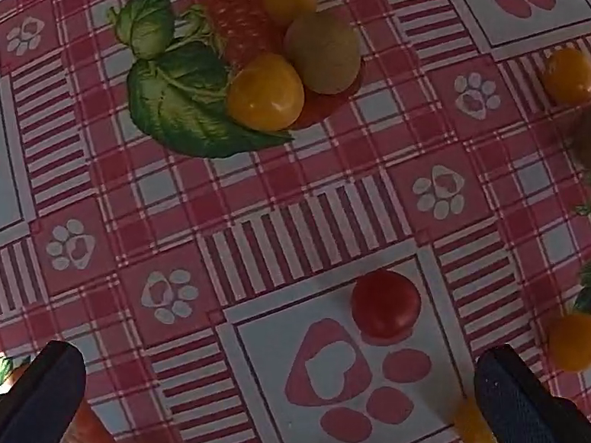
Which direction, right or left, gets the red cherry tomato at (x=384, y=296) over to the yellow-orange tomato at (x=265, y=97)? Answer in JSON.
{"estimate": "left"}

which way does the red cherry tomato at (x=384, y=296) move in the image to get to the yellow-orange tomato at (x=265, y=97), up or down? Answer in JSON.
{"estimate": "up"}

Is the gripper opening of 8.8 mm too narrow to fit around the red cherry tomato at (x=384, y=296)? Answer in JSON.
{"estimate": true}

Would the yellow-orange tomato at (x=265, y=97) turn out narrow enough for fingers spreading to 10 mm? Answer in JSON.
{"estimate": false}

